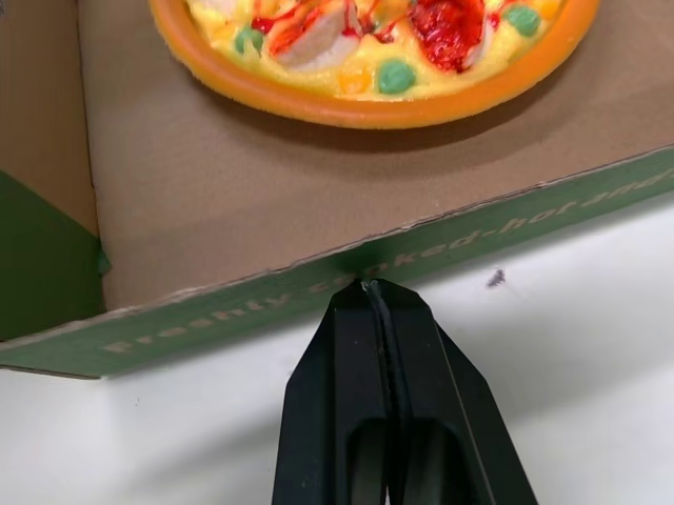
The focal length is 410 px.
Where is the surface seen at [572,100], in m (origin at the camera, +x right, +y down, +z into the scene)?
(0.088, -0.058, 0.153)

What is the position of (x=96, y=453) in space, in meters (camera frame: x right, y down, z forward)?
(-0.071, 0.059, 0.120)

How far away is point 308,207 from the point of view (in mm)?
144

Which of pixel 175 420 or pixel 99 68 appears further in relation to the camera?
pixel 99 68

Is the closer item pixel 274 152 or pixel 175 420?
pixel 175 420

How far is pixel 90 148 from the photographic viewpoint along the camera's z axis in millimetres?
159

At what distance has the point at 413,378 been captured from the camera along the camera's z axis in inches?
2.43

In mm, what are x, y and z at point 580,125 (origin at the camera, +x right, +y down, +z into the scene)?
(88, -47, 149)

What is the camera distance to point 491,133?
15.0 cm

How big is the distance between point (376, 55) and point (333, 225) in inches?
2.29

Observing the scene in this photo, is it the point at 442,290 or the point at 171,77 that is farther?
the point at 171,77

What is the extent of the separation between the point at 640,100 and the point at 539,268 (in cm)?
8.1

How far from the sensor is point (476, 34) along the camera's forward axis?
0.135 metres

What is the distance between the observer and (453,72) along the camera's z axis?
0.134m

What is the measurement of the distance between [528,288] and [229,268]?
0.317ft

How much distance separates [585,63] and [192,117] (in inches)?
6.08

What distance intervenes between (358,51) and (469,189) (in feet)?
0.196

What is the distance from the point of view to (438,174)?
0.475ft

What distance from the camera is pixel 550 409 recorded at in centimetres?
11.6

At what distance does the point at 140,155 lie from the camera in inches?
6.16

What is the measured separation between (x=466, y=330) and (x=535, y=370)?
2.2 cm
